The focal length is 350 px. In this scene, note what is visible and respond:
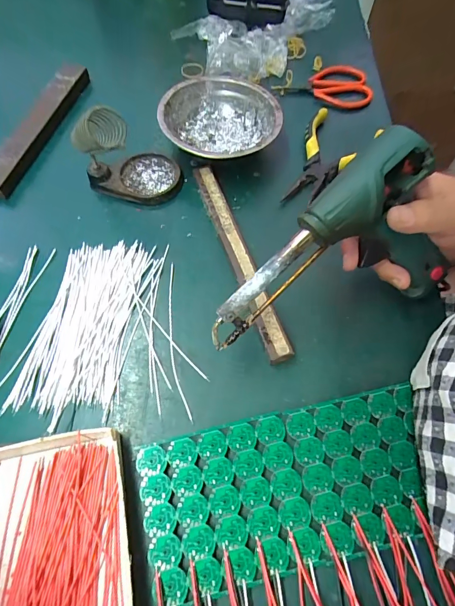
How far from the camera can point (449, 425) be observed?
0.204 meters

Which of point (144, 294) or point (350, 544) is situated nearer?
point (350, 544)

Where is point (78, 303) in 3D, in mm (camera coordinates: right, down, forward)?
(-130, 1, 308)

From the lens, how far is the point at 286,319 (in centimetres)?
30.8

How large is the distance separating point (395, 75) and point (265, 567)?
0.849 metres

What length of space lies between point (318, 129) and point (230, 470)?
36.9 centimetres

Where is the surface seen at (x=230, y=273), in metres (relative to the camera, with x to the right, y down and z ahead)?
(0.003, -0.027, 0.325)

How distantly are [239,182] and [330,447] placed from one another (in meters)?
0.268

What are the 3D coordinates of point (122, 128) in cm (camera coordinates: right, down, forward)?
(-8.2, -13.6, 27.6)

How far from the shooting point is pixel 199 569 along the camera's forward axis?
0.730 ft

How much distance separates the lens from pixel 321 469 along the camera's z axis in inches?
9.93

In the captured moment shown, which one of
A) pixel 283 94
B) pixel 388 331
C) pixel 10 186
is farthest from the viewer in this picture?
pixel 283 94

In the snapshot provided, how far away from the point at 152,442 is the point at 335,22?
1.860 ft

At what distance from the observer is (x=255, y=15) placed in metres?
0.439

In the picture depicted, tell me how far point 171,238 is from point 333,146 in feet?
0.715

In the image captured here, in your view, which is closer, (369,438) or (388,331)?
(369,438)

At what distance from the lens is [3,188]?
13.84 inches

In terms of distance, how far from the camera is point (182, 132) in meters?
0.392

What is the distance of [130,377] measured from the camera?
28.5 cm

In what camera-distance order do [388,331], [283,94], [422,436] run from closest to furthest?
[422,436], [388,331], [283,94]

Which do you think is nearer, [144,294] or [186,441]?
[186,441]

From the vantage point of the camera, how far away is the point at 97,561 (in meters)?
0.221

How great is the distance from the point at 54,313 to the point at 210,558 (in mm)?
225
